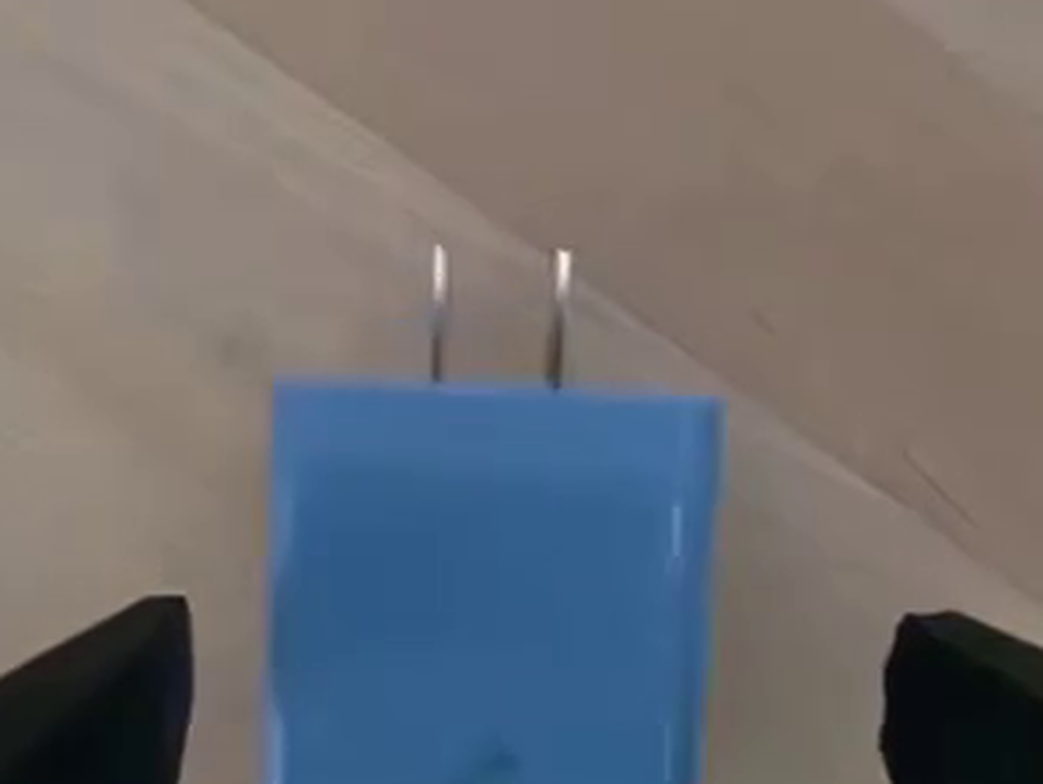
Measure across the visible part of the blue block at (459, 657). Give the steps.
Actual span: about 4.4 cm
Endpoints: (271, 650), (701, 667)
Span in pixels = sqrt((701 - 271)^2 + (667 - 650)^2) = 430 px
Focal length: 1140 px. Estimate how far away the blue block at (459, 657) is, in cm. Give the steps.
Distance from the camera = focal length * actual span / span in pixels = 1140 * 4.4 / 430 = 11.7 cm
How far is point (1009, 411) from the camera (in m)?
0.14
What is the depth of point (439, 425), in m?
0.11
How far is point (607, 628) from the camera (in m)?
0.11
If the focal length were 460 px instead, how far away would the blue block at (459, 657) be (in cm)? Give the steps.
Distance from the camera = focal length * actual span / span in pixels = 460 * 4.4 / 430 = 4.7 cm
